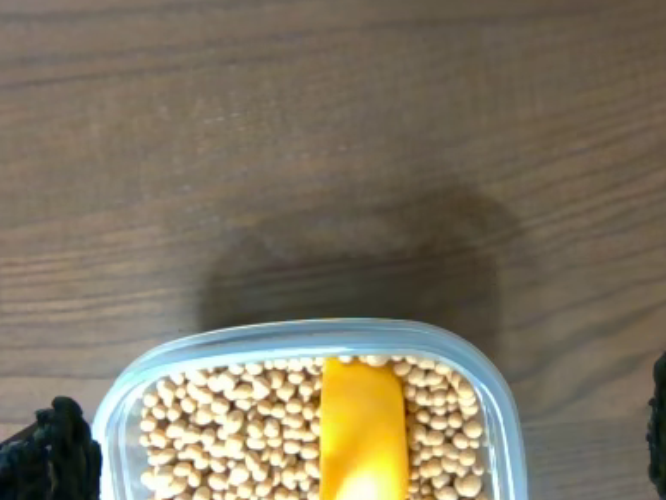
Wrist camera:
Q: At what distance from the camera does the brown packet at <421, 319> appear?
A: can't see any brown packet
